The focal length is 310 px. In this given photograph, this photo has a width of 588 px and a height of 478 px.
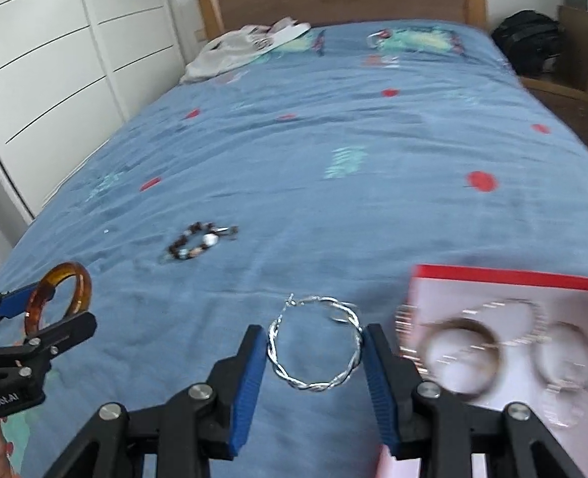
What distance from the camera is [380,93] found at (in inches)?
25.55

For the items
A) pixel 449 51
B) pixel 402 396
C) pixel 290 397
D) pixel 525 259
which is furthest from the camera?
pixel 449 51

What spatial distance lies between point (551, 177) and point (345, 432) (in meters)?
0.448

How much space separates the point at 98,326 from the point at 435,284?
0.373 m

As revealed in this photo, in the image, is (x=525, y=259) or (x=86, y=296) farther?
(x=525, y=259)

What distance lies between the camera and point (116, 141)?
0.854 metres

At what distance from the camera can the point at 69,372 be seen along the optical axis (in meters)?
0.271

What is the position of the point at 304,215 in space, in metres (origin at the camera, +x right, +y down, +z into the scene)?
(0.012, -0.028, 0.370)

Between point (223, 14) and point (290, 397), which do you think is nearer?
point (290, 397)

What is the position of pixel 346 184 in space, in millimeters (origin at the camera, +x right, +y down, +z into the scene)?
(69, -72, 403)

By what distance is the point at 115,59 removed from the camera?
3.947ft

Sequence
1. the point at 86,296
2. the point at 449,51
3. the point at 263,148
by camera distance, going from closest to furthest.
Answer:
the point at 86,296 → the point at 263,148 → the point at 449,51

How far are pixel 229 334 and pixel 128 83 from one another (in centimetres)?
163.5

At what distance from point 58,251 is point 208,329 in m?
0.400

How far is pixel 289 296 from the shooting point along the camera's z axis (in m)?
0.286

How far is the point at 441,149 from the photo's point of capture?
43.1 centimetres

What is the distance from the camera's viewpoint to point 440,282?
0.249m

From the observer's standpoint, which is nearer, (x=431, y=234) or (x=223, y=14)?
(x=431, y=234)

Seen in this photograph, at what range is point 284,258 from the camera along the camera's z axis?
323mm

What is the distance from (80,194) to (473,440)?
0.812 meters

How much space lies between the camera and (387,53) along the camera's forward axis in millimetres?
956

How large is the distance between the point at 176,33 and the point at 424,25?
4.978 ft

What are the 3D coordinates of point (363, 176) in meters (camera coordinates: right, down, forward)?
(0.095, -0.086, 0.412)
